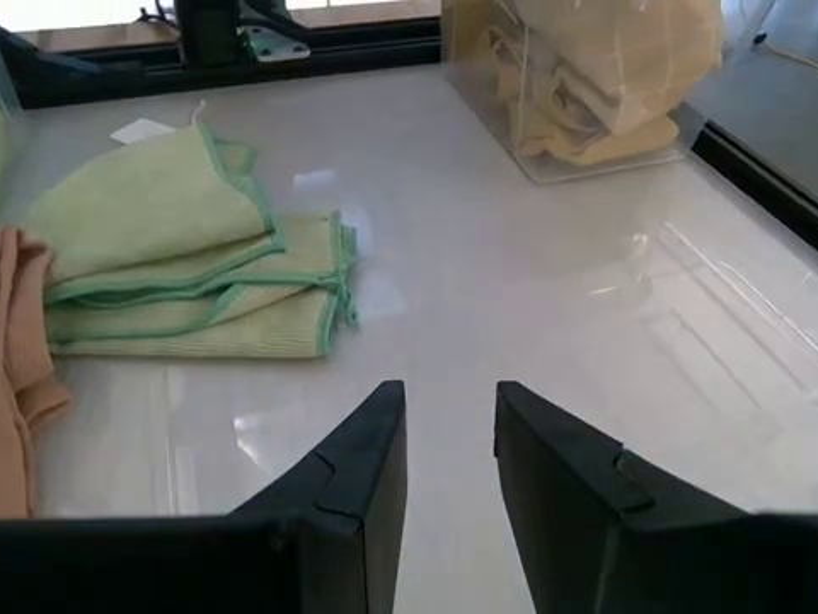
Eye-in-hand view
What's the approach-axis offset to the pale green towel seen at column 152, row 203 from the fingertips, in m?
About 0.229 meters, forward only.
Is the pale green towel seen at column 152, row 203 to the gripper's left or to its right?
It's left for the pale green towel seen at column 152, row 203.
